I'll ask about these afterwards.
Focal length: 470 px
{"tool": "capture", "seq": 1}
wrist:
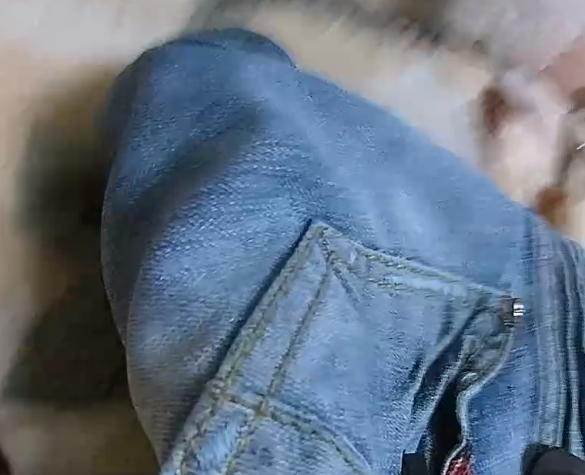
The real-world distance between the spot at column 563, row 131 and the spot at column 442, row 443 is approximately 0.51 meters.
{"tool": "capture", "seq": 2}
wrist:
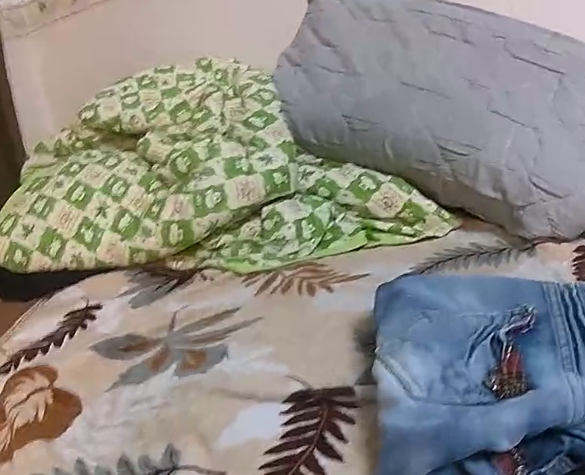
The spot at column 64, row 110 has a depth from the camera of 1.18 meters.
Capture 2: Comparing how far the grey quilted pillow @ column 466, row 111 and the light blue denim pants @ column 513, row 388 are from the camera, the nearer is the light blue denim pants.
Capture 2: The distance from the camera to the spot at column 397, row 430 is 0.28 meters.
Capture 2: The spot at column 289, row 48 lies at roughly 0.82 meters from the camera.
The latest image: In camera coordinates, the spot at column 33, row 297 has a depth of 0.63 meters.
